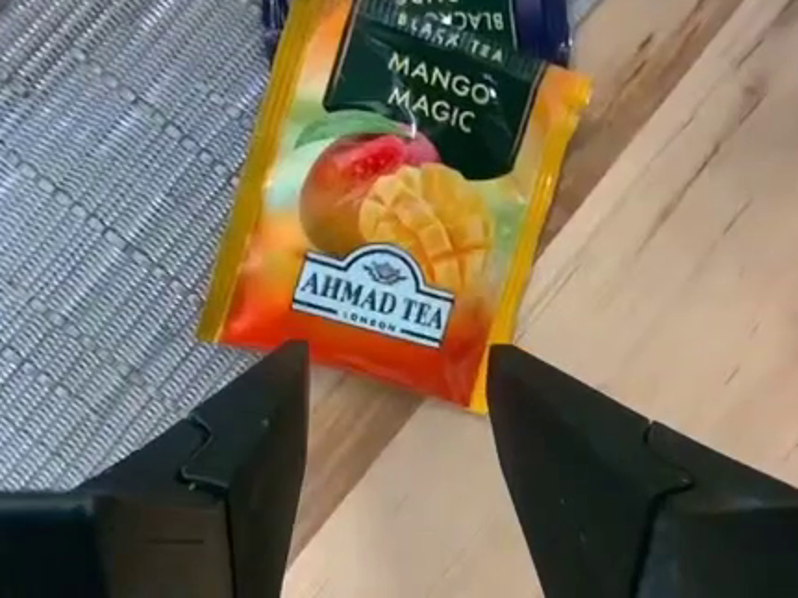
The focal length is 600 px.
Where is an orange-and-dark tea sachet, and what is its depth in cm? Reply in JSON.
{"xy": [415, 119], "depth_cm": 12.1}
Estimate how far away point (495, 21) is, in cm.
12.5
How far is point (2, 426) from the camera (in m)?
0.118
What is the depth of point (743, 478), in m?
0.063
